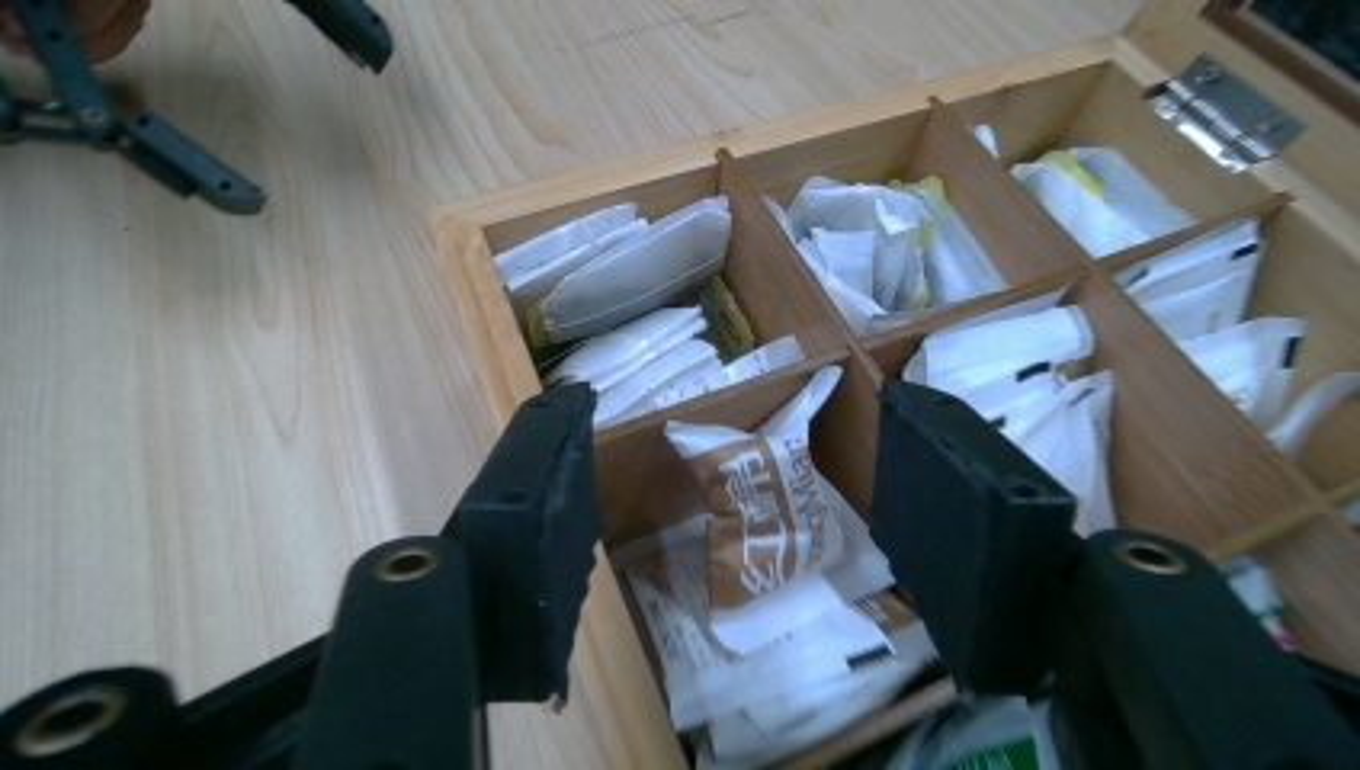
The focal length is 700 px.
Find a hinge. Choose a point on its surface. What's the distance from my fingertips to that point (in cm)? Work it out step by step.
Where the fingertips would meet: pixel (733, 425), depth ≈ 11.2 cm
Hinge: pixel (1207, 104), depth ≈ 21.0 cm
Ahead = object depth - fingertip depth = 21.0 - 11.2 = 9.8 cm
Right of the fingertips ≈ 15.2 cm
Down from the fingertips ≈ -9.2 cm
Straight-line distance = √(ahead² + right² + down²) = √(9.8² + 15.2² + (-9.2)²) = 20.3 cm
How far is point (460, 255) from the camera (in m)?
0.17
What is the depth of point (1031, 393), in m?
0.17
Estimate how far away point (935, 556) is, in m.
0.08
